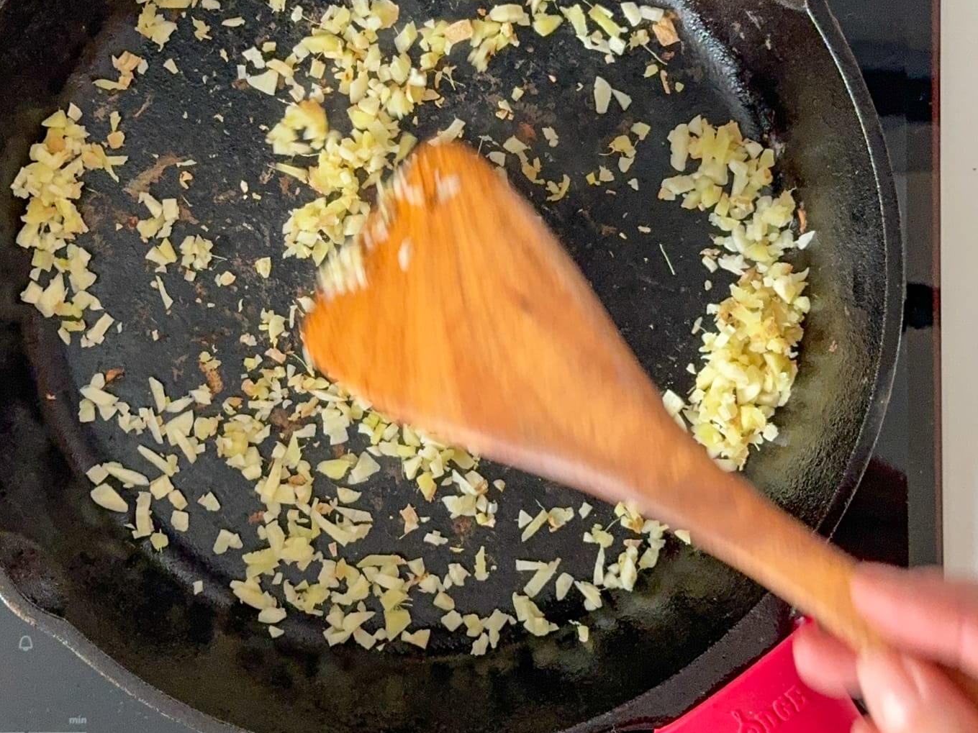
* **point (954, 655) depth value:** 37 centimetres
* **point (388, 258) to the cast iron skillet at (39, 380) straight line:** 12 centimetres
* **depth to the cast iron skillet at (39, 380):** 48 centimetres
* **measured depth of point (350, 260):** 47 centimetres
